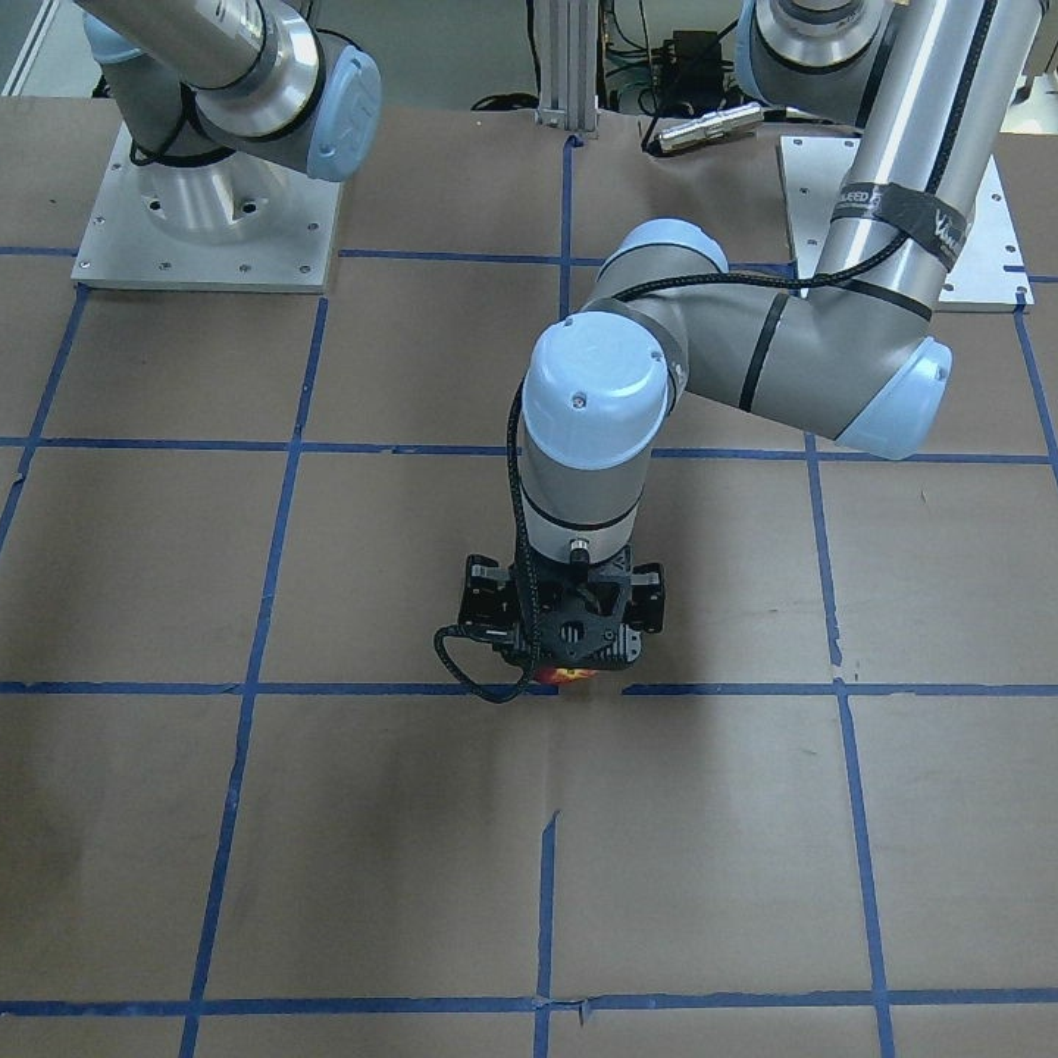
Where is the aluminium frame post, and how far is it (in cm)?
(566, 30), 109.0 cm
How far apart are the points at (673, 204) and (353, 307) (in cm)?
36.9
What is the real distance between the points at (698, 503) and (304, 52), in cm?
50.6
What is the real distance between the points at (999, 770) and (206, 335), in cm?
84.6
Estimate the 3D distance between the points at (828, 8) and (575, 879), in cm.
74.3
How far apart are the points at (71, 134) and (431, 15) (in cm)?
140.6
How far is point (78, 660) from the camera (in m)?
0.845
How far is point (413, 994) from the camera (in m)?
0.732
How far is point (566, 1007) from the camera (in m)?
0.732
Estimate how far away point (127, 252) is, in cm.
105.1
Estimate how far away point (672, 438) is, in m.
0.983
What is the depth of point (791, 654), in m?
0.876
